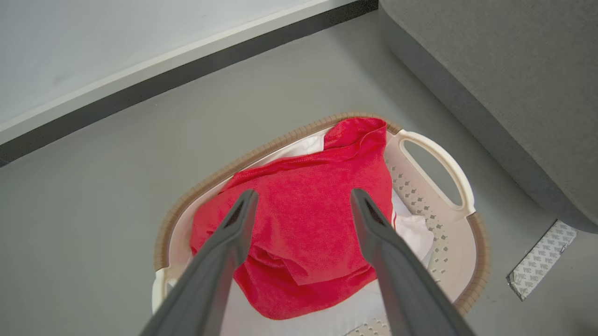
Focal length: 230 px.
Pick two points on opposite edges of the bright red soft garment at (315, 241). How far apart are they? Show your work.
Real span ≈ 16.0 cm
Opposite edges: (275, 160), (344, 299)
Span in pixels = √((344 - 275)² + (299 - 160)²) = 155 px
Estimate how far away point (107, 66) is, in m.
0.367
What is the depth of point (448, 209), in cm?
25.2
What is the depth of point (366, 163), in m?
0.258
